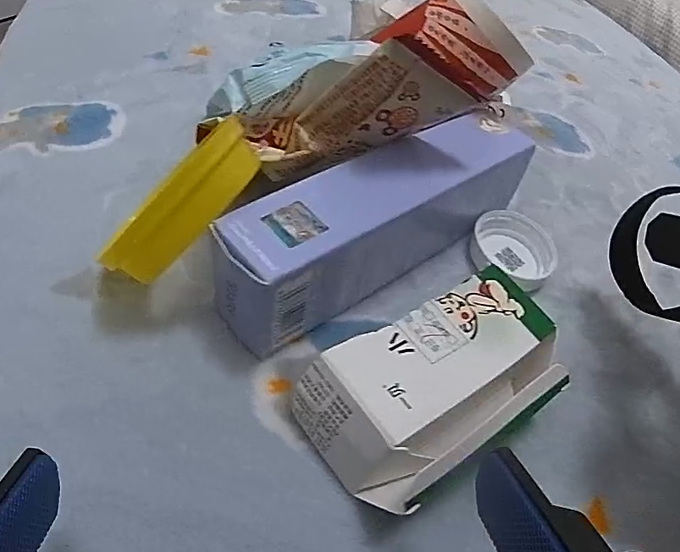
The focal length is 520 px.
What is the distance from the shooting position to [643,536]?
0.497 feet

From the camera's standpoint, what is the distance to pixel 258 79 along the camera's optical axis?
19.3cm

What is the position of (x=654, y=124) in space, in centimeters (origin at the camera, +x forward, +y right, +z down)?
(36.9, 26.7, -13.1)

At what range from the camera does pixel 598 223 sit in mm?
263

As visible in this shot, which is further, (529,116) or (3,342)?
(529,116)

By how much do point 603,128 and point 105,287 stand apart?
0.345 metres

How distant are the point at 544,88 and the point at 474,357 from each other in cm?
29.0

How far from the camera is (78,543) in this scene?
0.416ft

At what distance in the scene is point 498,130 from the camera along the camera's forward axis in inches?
8.75

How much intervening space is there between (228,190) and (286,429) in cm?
7.9

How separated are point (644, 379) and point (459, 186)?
0.117 metres

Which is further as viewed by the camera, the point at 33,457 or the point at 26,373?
the point at 26,373

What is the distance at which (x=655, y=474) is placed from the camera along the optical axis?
16.9 centimetres

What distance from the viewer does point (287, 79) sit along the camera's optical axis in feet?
0.632

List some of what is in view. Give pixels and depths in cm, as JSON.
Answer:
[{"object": "box among crumpled wrappers", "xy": [413, 79], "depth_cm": 16.9}, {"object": "yellow round plastic lid", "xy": [179, 211], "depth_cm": 15.3}, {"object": "white-and-green milk carton", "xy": [426, 387], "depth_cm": 15.0}, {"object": "white plastic bottle cap", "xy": [513, 249], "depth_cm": 23.5}, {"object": "long lavender cardboard box", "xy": [375, 228], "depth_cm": 17.0}]

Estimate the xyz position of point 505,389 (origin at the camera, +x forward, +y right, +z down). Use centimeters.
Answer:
(15.9, 5.4, 3.5)

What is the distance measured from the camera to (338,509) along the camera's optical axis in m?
0.149

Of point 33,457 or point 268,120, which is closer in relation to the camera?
point 33,457
